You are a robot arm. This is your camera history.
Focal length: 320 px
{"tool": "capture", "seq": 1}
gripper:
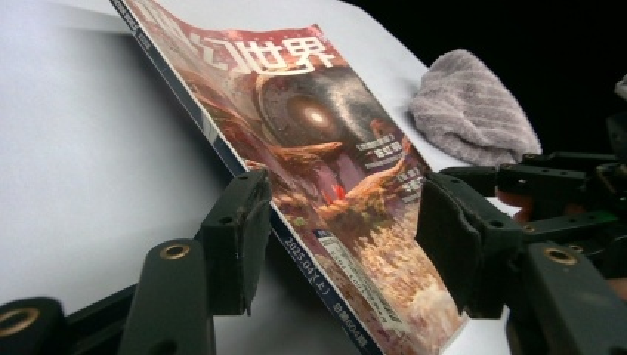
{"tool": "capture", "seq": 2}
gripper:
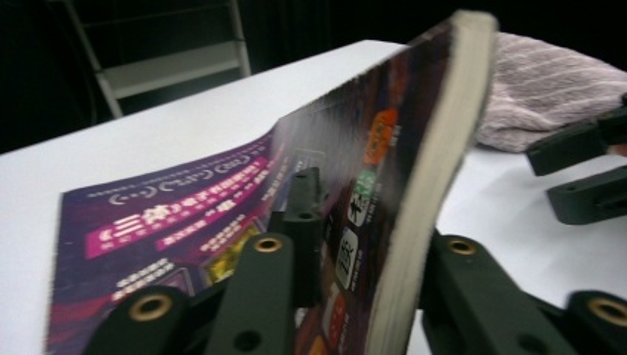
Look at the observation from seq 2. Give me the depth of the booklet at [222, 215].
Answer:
approximately 22.5 cm
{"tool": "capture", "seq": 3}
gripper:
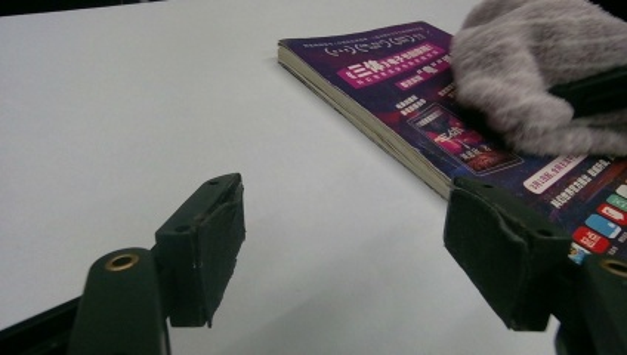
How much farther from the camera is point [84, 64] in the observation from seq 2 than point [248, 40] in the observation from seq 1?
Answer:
120.0 cm
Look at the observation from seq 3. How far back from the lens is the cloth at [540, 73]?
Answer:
approximately 19.9 cm
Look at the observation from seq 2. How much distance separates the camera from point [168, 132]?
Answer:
approximately 34.1 cm
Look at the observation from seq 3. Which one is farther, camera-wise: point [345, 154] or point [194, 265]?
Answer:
point [345, 154]
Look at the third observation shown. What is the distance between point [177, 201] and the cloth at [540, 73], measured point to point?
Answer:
approximately 22.6 cm
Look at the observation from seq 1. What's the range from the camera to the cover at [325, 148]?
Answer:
approximately 21.1 cm
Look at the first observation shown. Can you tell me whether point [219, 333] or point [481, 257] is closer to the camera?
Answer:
point [481, 257]
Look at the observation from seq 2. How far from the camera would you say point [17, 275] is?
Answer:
approximately 19.6 cm
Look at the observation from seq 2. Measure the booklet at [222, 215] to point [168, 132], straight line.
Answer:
approximately 16.5 cm
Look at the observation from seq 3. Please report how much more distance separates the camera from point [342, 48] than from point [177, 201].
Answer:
approximately 11.4 cm
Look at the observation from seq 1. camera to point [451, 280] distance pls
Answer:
approximately 8.7 cm
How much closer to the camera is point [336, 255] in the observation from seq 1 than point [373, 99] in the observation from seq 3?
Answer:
7.3 cm
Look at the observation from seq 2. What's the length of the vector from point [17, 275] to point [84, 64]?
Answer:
approximately 163.0 cm
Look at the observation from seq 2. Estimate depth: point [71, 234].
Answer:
approximately 21.5 cm
